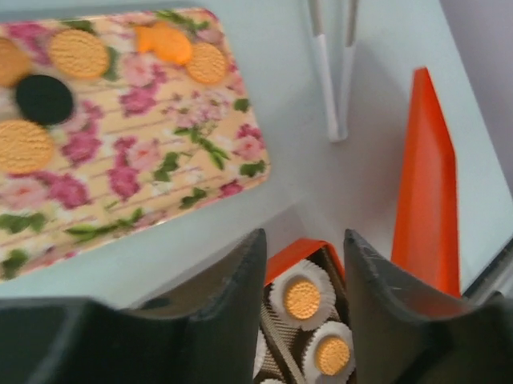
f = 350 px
Q1. Determine whether the gripper fingers lie to the left or right of the orange cookie at (208, 64) in image coordinates. Answer in JSON.
A1. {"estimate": "right"}

Q2. Assuming the orange cookie at (208, 64) stays put, should the white paper liner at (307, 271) be carried down or up in the picture to reach it? Answer in JSON.
A2. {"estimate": "up"}

Q3. If I nudge the gripper to the left, will it move away from the tan cookie at (78, 51)? Answer in JSON.
A3. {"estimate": false}

Q4. Judging by the photo, is the orange cookie at (208, 64) more to the left or more to the right than the white paper liner? Answer in JSON.
A4. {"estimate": "left"}

Q5. To bring the tan cookie at (78, 51) over to the white paper liner, does the robot need to move it down or up in the image? Answer in JSON.
A5. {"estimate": "down"}

Q6. If the gripper moves 20 centimeters forward, will its fingertips undershoot the orange cookie at (208, 64)? Answer in JSON.
A6. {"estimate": true}

